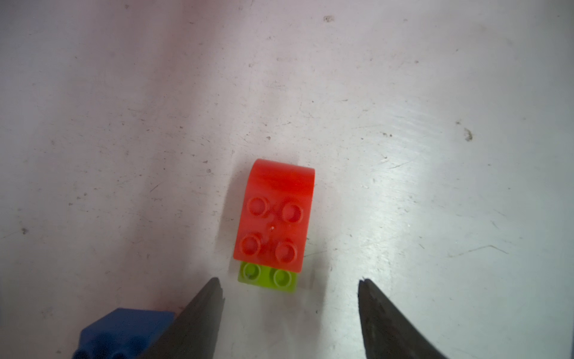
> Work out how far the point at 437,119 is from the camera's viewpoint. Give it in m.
It's roughly 0.135 m from the lens.
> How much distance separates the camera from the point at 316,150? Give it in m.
It's 0.133 m away.
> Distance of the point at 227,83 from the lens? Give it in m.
I'd estimate 0.140 m.
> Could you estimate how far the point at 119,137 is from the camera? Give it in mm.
The camera is 137 mm from the point at 119,137.
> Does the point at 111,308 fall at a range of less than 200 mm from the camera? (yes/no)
Yes.
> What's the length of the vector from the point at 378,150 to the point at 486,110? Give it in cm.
The distance is about 7.8 cm.
